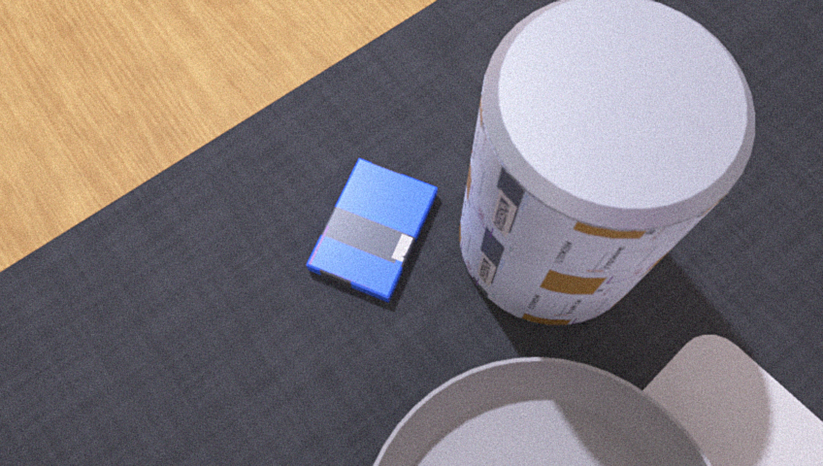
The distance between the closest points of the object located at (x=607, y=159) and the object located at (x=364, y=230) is 1.3 cm.
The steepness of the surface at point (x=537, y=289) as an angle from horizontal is 90°.
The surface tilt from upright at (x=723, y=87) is 90°.
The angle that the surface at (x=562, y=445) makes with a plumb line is 90°.
